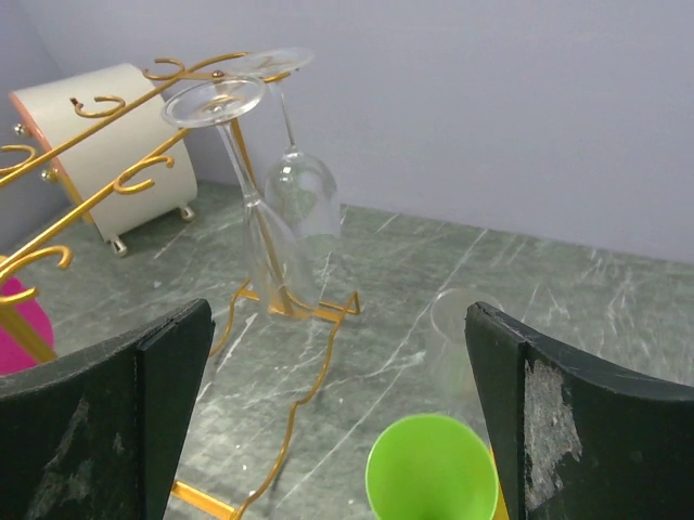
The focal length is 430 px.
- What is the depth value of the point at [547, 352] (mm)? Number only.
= 93
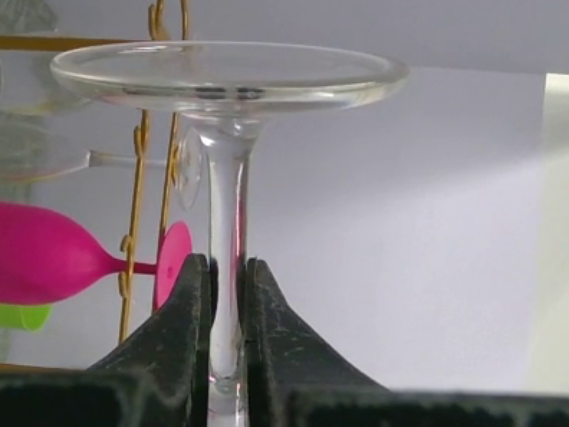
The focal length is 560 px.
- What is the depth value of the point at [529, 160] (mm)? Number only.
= 1001
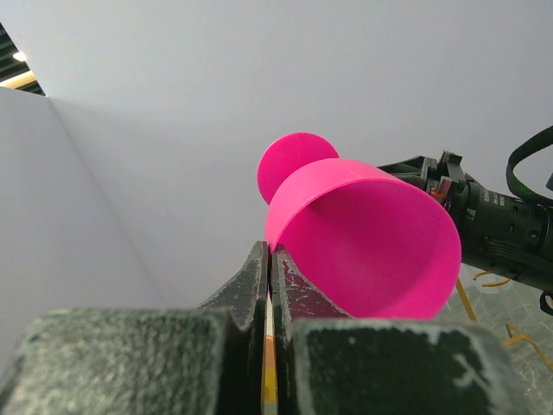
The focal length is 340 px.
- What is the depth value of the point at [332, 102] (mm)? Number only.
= 795
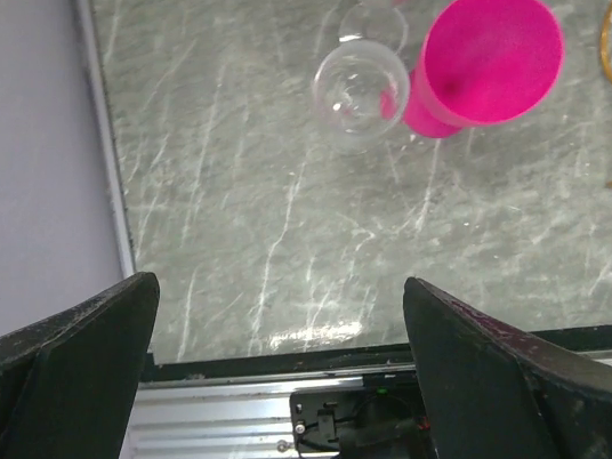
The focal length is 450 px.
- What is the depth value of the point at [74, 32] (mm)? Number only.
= 480
